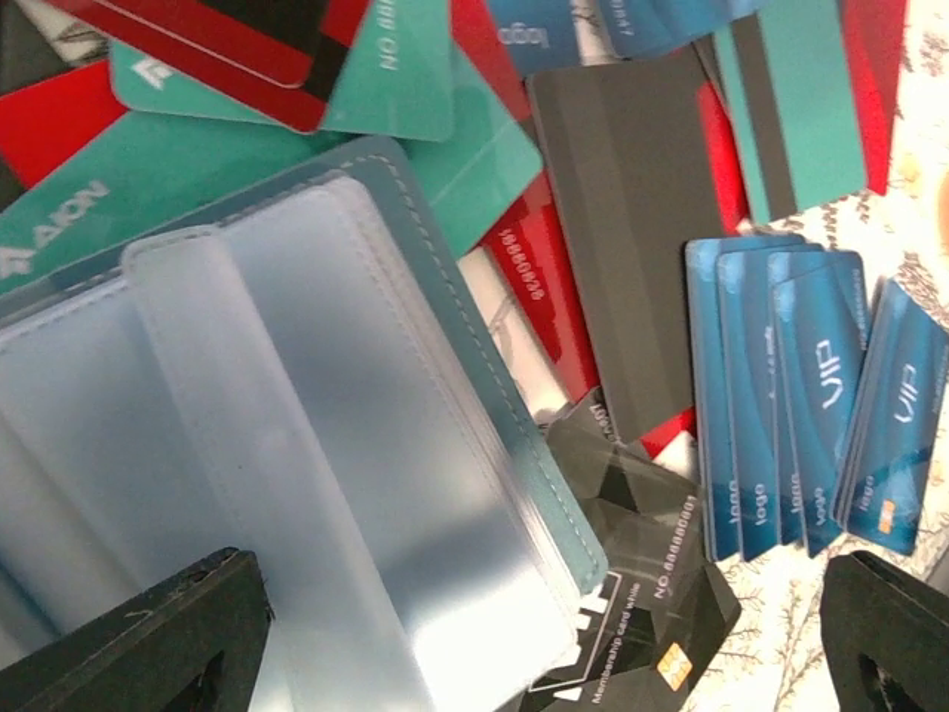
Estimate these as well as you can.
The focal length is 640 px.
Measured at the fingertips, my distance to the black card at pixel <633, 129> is 10.7 cm.
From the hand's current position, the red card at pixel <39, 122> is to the left.
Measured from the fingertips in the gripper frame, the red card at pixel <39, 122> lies 7.3 cm to the left, 6.3 cm up and 2.4 cm forward.
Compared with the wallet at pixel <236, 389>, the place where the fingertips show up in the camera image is lower.
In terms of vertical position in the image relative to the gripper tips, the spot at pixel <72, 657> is further down.
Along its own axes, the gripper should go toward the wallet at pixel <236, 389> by 4.2 cm to the left and 3.0 cm up.
